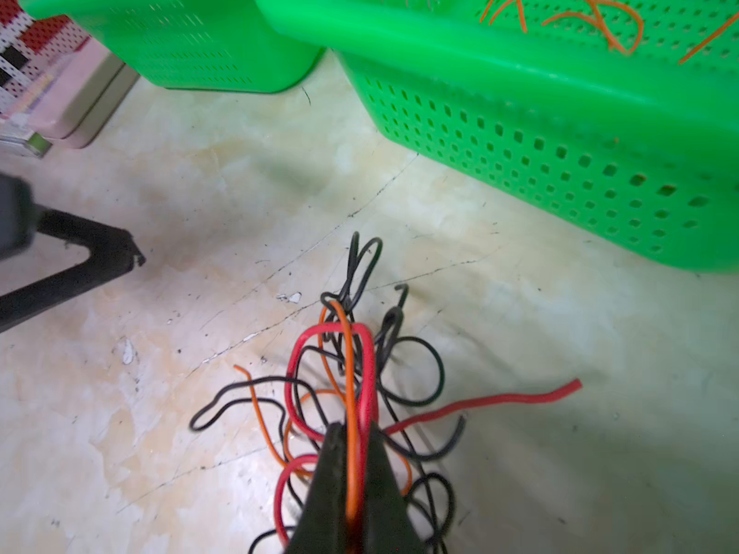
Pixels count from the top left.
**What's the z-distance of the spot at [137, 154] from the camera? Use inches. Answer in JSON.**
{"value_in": 10.7}

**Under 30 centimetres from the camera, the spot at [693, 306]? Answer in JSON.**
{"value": true}

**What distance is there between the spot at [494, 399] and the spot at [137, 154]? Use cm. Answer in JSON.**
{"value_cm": 33.7}

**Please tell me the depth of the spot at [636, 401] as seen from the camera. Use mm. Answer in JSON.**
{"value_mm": 125}

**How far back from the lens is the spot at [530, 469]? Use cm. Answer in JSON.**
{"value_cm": 12.5}

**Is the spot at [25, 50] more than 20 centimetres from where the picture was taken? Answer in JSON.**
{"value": true}

